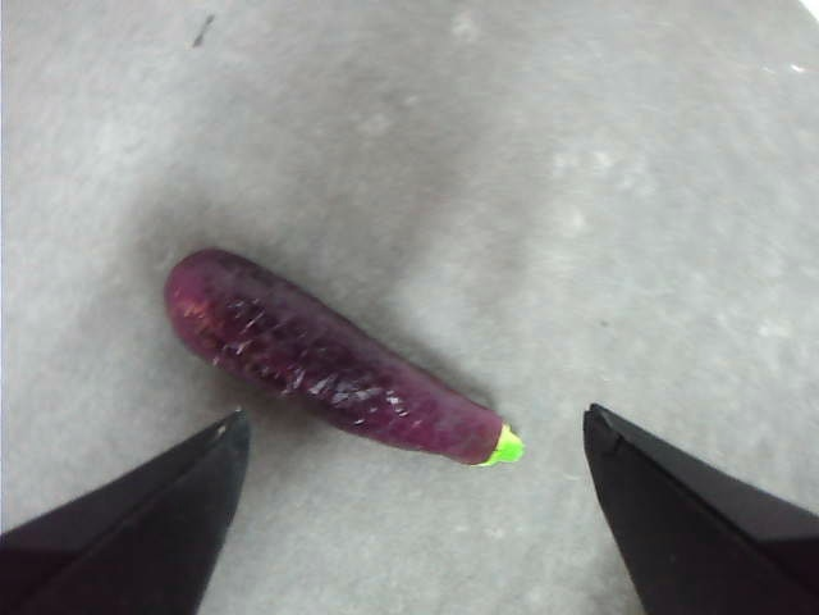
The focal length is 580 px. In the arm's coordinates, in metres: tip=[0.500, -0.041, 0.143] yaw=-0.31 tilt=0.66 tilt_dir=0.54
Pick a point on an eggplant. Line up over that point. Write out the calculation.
Eggplant: pixel (246, 319)
Spot straight below the gripper: (301, 408)
Error right in the picture ~ -0.023 m
Error up in the picture ~ 0.033 m
Picture right, in the arm's axes = (cos(yaw), sin(yaw)) = (cos(-0.31), sin(-0.31)) = (0.952, -0.305)
Picture up, in the arm's axes = (-sin(yaw), cos(yaw)) = (0.305, 0.952)
Move = error right * picture right + error up * picture up = -0.023 * (0.952, -0.305) + 0.033 * (0.305, 0.952) = (-0.012, 0.038) m
New position = tip + move = (0.500, -0.041) + (-0.012, 0.038) = (0.488, -0.003) m
Length of the move = sqrt((-0.012)**2 + 0.038**2) = 0.040 m
Lined up already (within 0.02 m)? 0.040 >= 0.02, so no
